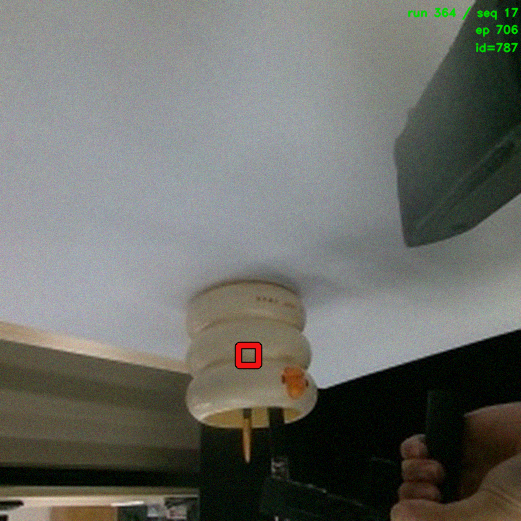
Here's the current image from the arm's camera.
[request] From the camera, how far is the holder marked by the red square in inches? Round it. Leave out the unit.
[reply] 14
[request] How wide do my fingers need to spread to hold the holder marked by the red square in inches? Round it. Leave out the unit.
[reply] 4
